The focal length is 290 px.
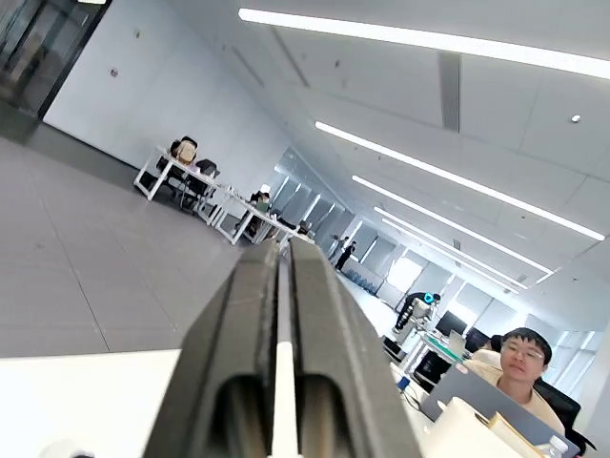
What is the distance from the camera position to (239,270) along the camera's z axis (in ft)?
0.238

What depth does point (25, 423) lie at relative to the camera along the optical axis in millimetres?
274

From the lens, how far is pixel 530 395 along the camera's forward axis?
1.017 meters

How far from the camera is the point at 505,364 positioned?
1.046 metres

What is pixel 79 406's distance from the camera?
0.323 m

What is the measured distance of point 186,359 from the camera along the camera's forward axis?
0.190 feet

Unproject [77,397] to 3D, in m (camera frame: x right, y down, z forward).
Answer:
(-0.255, 0.183, 0.331)

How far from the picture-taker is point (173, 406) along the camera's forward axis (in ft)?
0.164

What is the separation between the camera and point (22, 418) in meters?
0.276

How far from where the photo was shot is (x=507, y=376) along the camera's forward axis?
41.01 inches
